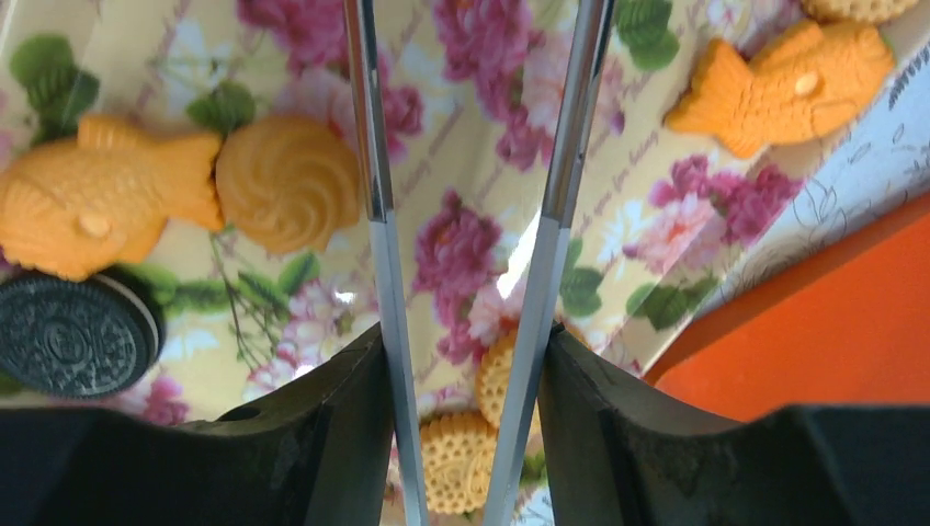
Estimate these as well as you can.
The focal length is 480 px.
Would the claim 'the orange cookie at pixel (x=288, y=183) sits to the left of the black cookie at pixel (x=82, y=333) from the camera's view' be a mistake?
A: no
B: yes
B
If the gripper was sweeping rightward in the camera view to line up with the black cookie at pixel (x=82, y=333) and stopped now, which describes its error, overshot or stopped short?
A: overshot
B: stopped short
A
If the robot grabbed at the view's centre and missed the orange cookie at pixel (x=288, y=183), which way should the next attempt move, left or right?
A: left
B: right
A
